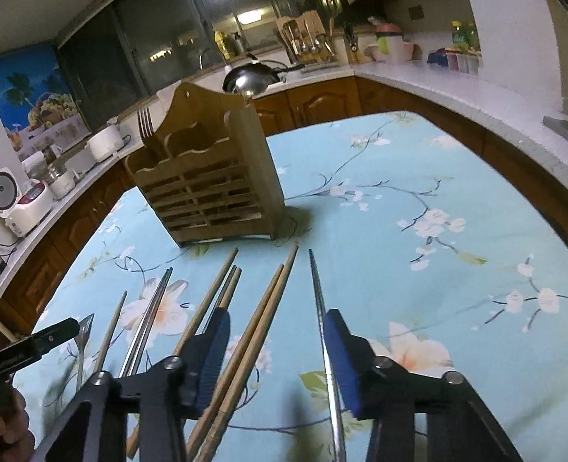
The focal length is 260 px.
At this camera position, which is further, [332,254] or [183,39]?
[183,39]

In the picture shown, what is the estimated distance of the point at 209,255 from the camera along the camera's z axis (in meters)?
0.268

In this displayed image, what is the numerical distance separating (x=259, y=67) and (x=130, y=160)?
3.633ft

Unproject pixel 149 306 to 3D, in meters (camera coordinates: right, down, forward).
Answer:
(-0.142, 0.078, 0.232)

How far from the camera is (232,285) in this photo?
22.2 centimetres

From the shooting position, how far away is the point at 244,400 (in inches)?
5.39

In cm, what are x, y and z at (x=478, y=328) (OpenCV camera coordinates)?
(13.1, 6.1, 12.3)

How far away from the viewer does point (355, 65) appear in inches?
44.64

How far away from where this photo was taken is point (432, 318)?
0.143 meters

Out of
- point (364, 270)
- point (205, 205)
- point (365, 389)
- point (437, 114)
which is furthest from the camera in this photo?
point (437, 114)

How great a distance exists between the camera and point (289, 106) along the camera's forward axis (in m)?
1.081

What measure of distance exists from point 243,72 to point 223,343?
128.4cm

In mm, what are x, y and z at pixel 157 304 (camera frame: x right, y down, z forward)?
(-131, 74, 231)

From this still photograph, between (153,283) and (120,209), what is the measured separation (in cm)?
35.6

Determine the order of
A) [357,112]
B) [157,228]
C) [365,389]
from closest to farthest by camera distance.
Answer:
[365,389] → [157,228] → [357,112]

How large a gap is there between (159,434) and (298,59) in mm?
1567

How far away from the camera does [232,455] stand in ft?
0.350

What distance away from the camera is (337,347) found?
91 millimetres

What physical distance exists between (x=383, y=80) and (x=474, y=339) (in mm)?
809

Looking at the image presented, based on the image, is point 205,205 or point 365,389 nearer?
point 365,389

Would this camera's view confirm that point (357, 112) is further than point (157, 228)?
Yes

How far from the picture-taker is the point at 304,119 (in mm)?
1120

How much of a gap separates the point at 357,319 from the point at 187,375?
0.126 m
